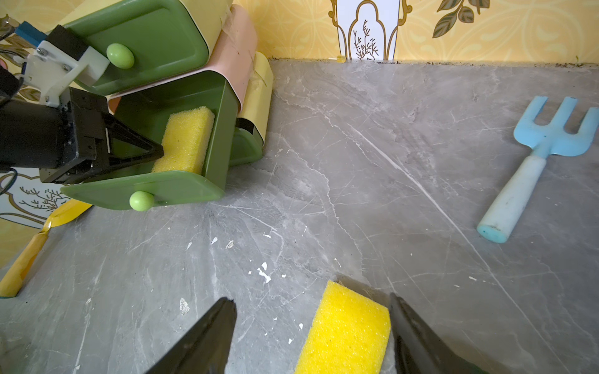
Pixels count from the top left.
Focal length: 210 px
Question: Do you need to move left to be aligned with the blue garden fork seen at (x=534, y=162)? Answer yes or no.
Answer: No

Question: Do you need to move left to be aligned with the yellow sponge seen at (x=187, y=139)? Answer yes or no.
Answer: Yes

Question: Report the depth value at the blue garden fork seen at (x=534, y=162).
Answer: 9.1 inches

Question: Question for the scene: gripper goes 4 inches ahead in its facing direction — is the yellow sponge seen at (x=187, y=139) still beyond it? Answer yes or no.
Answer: Yes

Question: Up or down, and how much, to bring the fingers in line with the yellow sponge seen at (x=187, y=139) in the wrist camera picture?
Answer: 0.8 inches up

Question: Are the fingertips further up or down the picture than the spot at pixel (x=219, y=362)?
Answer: Up

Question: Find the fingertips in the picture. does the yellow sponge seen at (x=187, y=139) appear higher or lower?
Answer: Higher

